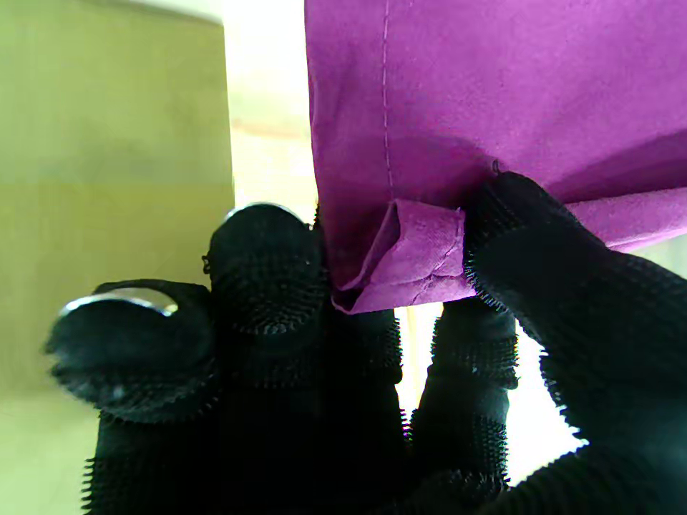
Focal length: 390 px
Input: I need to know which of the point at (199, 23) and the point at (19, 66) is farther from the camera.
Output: The point at (199, 23) is deeper.
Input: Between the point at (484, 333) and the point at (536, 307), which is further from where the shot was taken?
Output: I'd go with the point at (484, 333).
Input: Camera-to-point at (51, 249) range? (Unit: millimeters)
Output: That's 106 mm.
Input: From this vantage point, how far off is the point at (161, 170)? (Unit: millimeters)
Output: Close to 122 mm.
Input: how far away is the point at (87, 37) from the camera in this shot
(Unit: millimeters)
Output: Roughly 114 mm from the viewpoint.
